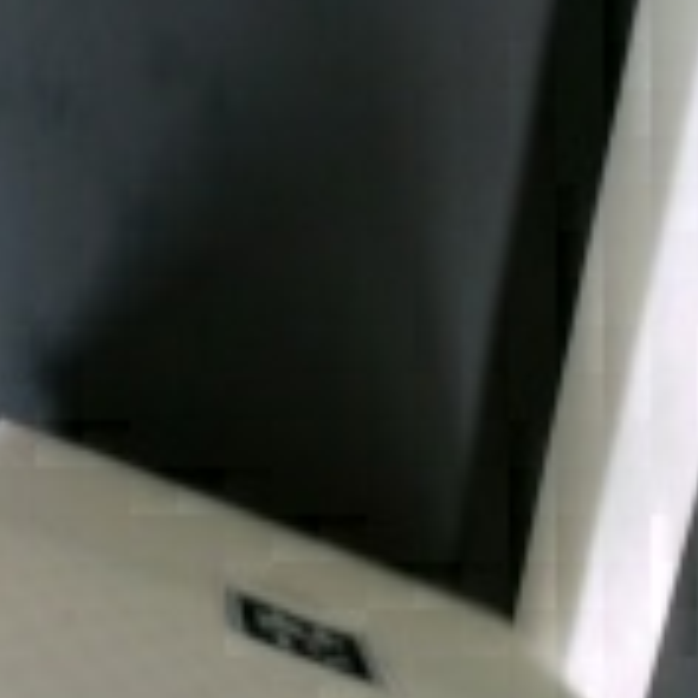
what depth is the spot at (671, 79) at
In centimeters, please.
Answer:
It's roughly 18.7 cm from the lens.
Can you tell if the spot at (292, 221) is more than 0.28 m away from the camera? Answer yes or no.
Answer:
no
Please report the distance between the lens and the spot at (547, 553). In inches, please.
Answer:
I'd say 8.7 in.
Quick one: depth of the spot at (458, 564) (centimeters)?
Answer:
Estimated at 23.0 cm.
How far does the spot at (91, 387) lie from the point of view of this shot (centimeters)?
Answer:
About 21.1 cm from the camera.
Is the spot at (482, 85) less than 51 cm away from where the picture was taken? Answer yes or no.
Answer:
yes
